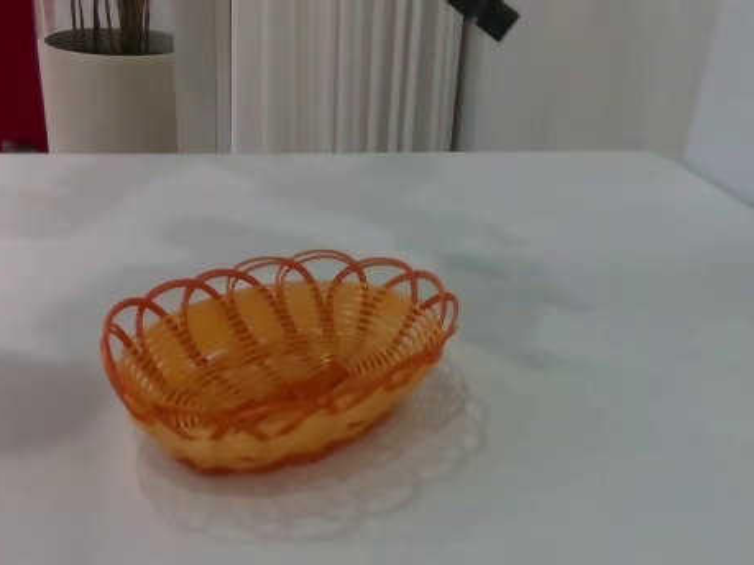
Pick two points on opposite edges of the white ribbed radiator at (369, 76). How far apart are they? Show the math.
Physical size ~ 40.5 cm
Edge pixels: (232, 76), (457, 76)
Size in the image = 457 - 232 = 225 px
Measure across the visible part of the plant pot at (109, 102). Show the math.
Physical size ~ 29.1 cm
Edge pixels: (43, 91), (174, 91)
Size in the image = 174 - 43 = 131 px
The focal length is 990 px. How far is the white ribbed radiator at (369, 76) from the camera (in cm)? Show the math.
Distance from the camera = focal length * physical size / size in the image = 990 * 40.5 / 225 = 178.2 cm
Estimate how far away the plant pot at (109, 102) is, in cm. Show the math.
Distance from the camera = focal length * physical size / size in the image = 990 * 29.1 / 131 = 219.9 cm
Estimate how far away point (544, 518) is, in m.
0.408
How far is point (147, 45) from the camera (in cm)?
238.3
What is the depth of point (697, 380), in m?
0.522
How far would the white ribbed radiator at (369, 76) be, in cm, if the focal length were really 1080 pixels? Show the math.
Distance from the camera = focal length * physical size / size in the image = 1080 * 40.5 / 225 = 194.4 cm
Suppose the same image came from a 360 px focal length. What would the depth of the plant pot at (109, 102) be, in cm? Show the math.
Distance from the camera = focal length * physical size / size in the image = 360 * 29.1 / 131 = 80.0 cm
